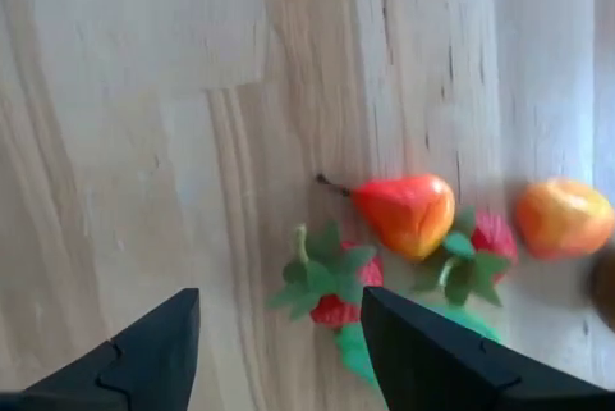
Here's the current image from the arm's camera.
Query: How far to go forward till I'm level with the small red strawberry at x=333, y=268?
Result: About 1.3 inches
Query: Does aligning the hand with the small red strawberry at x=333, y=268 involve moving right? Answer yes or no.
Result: Yes
